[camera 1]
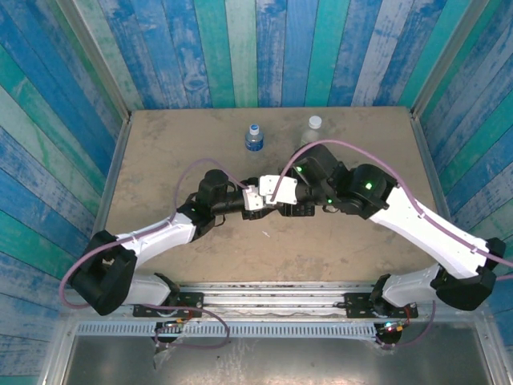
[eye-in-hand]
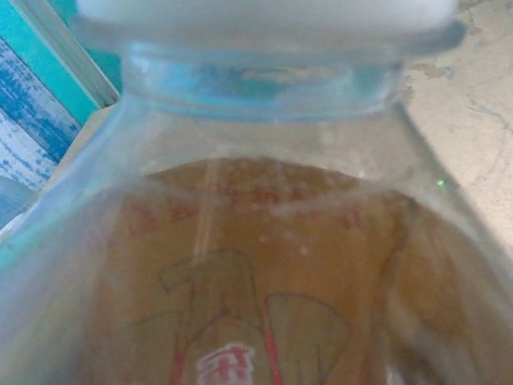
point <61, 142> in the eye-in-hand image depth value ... 0.719 m
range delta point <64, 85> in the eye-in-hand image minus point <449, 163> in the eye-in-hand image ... 0.406 m
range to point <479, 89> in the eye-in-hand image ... 0.384 m
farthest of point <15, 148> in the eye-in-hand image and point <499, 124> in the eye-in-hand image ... Point <15, 148> in the eye-in-hand image
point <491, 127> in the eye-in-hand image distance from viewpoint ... 0.349 m
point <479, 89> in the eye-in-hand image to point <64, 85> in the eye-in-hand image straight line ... 0.664 m
